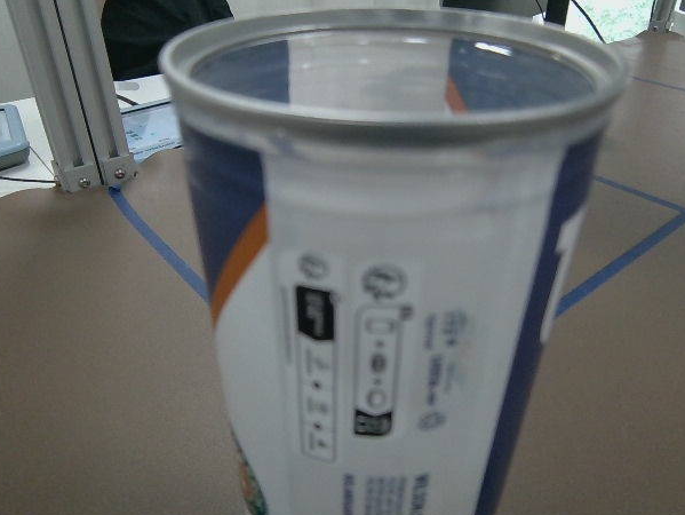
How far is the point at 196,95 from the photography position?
0.074 metres

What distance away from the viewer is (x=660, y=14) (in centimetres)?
112.0

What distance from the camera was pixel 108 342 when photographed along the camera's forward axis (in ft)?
1.104

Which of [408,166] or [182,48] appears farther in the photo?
[182,48]

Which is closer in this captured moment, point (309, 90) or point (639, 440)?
point (309, 90)

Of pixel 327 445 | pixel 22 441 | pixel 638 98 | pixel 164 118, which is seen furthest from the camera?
pixel 164 118

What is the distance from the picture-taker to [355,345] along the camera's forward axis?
7.8cm

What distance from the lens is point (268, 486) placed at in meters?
0.112

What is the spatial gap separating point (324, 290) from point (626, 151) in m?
0.625

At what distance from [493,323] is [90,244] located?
0.400m

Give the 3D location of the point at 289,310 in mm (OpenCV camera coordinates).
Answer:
(-8, 8, 79)

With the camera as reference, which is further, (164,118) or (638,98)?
(164,118)

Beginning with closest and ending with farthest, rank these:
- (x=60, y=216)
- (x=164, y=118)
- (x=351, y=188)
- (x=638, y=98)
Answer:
(x=351, y=188)
(x=60, y=216)
(x=638, y=98)
(x=164, y=118)

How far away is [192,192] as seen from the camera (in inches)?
3.45

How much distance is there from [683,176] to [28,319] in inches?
23.77

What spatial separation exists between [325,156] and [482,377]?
7.4cm

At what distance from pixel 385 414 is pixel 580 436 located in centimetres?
23.7

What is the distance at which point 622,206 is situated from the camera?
48.8 cm

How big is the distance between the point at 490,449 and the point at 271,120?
0.116 metres

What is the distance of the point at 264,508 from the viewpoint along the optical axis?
119 millimetres

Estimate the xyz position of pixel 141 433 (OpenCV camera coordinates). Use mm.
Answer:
(-106, 92, 280)

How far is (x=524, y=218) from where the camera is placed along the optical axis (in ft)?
0.317

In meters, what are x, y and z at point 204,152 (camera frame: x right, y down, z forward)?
(-0.019, -0.015, 0.075)
